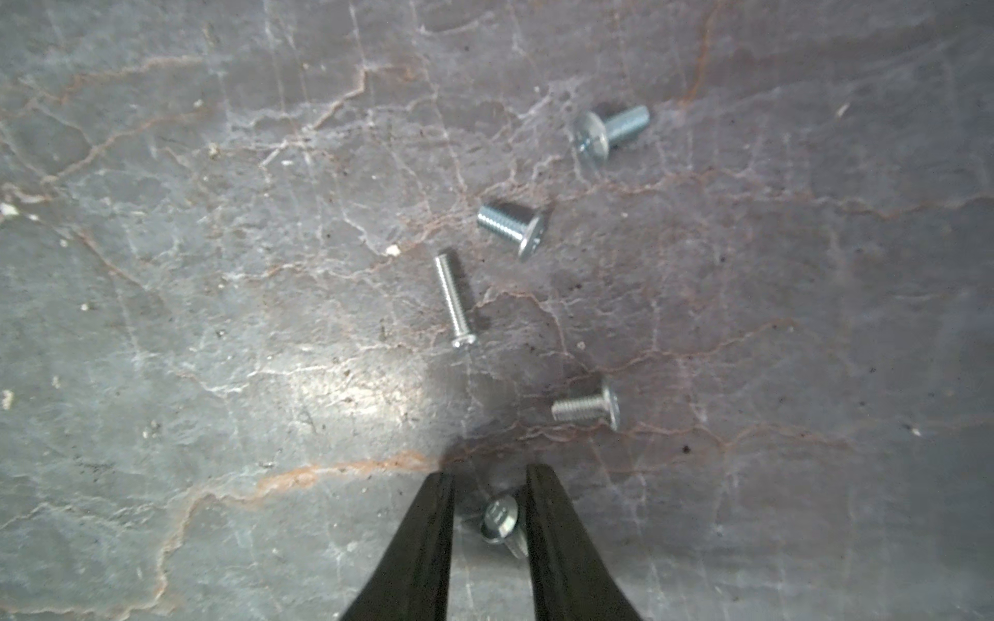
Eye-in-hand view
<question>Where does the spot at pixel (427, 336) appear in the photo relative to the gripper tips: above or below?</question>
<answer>above</answer>
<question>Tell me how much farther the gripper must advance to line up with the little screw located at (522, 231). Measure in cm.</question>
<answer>1.7</answer>
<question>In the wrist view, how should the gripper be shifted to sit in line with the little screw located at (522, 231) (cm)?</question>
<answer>0.7 to the right / 6.5 up</answer>
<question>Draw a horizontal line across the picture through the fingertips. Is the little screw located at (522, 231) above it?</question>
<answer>yes</answer>
